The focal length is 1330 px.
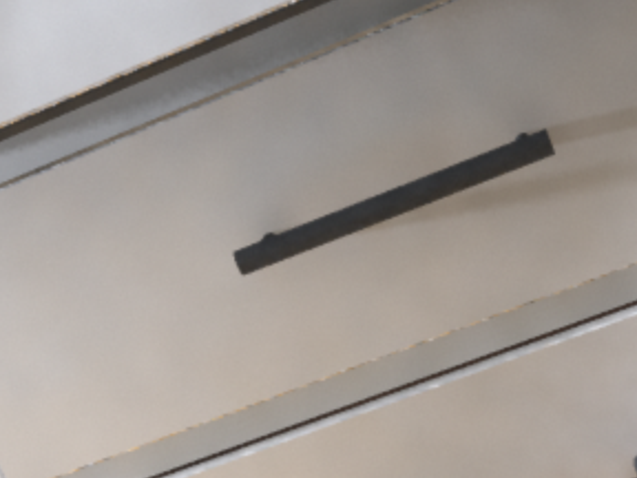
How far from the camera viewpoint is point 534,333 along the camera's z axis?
590 mm

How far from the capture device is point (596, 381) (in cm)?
57.9

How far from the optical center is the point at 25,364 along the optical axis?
60.5 centimetres

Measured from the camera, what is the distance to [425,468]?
594 millimetres

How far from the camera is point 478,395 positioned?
58.6 centimetres

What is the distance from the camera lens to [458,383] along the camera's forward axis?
58.6 centimetres
